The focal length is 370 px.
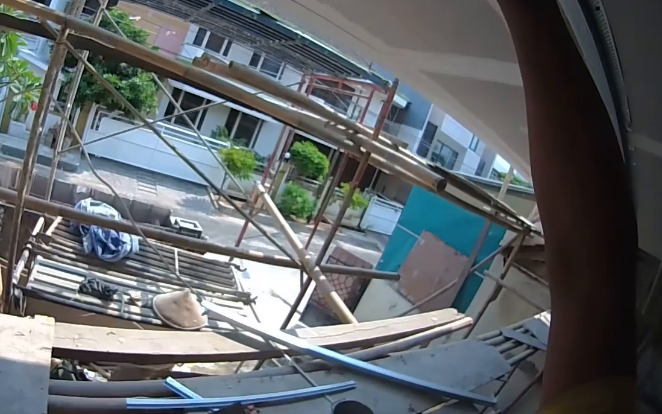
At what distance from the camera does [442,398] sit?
1.56 m

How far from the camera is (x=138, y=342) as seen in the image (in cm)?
110.7

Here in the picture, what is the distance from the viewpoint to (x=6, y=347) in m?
0.74

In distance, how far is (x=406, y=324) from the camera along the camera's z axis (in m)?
2.10

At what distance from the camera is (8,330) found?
31.13 inches

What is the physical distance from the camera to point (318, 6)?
3.839 feet

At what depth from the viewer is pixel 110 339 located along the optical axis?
3.453 feet

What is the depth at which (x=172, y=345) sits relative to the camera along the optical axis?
1.17 meters

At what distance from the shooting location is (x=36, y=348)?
2.639 feet

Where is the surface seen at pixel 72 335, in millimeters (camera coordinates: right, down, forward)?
(-828, 450, 958)
